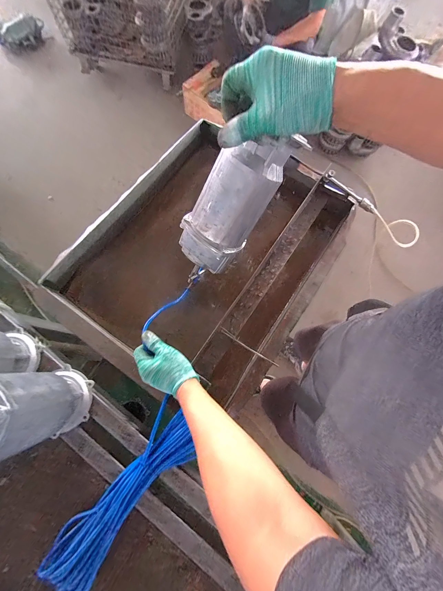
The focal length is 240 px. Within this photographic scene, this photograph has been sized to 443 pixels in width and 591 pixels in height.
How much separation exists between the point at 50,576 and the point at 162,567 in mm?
187

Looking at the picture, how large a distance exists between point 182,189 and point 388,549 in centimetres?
83.5

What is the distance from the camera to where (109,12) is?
1677 mm

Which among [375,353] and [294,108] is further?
[375,353]

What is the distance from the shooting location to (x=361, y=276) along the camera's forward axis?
1.465 m

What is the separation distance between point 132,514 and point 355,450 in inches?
18.46

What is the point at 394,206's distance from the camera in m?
1.407

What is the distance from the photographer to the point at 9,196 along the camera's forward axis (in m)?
1.650

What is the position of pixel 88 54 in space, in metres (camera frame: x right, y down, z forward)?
(-1.059, -1.912, 1.905)

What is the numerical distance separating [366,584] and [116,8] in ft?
9.069

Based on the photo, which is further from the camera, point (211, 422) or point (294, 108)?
point (211, 422)

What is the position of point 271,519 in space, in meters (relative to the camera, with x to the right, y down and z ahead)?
(0.052, 0.235, 0.252)

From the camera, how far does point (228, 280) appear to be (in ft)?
2.312

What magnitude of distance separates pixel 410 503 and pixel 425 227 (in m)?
1.668

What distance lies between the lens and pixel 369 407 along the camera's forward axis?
0.886 ft

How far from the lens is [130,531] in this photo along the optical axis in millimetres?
459

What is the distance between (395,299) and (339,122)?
1.504 m

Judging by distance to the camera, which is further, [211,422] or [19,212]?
[19,212]

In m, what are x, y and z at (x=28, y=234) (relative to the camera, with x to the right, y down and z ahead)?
(-1.322, -0.417, 1.647)

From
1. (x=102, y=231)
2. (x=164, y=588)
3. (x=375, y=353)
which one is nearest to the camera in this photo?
(x=375, y=353)

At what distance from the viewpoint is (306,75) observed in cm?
24.1

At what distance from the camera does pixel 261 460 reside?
0.318m

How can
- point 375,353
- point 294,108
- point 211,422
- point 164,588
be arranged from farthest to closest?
point 164,588 > point 211,422 > point 375,353 > point 294,108
